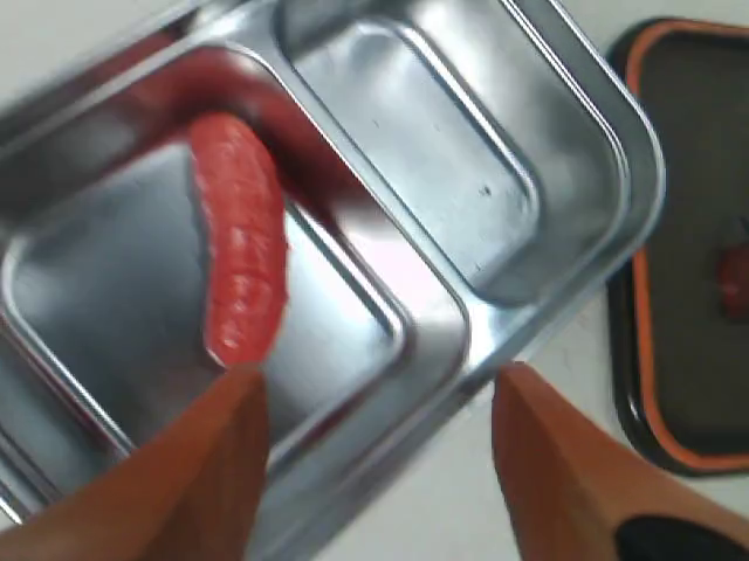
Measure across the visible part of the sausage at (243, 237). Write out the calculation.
True span ≈ 2.6 cm
Edge pixels: (210, 240), (284, 235)
Span in pixels = √((284 − 210)² + (240 − 235)²) = 74 px
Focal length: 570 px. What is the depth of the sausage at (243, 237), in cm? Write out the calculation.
Distance from the camera = focal length × true span ÷ span in pixels = 570 × 2.6 ÷ 74 = 20.0 cm
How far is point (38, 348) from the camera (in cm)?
19.4
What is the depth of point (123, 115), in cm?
18.3
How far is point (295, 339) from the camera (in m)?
0.218
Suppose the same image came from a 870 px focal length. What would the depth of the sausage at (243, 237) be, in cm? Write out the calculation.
Distance from the camera = focal length × true span ÷ span in pixels = 870 × 2.6 ÷ 74 = 30.6 cm
